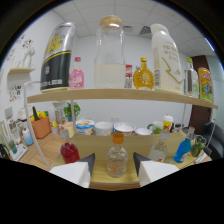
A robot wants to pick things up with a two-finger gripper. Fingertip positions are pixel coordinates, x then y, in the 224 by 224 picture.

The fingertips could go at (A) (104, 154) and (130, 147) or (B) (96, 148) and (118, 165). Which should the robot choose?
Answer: A

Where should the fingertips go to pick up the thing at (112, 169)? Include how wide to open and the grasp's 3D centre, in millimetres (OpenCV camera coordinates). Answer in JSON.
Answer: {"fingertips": [[103, 151], [130, 152]], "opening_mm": 46, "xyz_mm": [9, 66, 136]}

